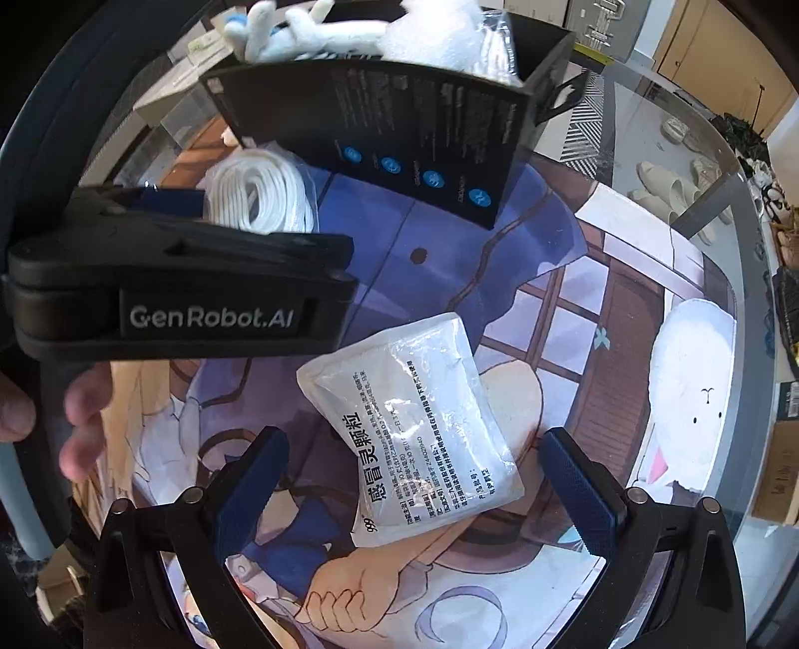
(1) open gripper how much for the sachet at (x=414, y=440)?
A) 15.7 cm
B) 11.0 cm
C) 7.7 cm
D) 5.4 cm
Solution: D
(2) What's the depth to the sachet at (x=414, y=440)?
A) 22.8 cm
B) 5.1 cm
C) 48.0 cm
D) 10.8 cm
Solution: D
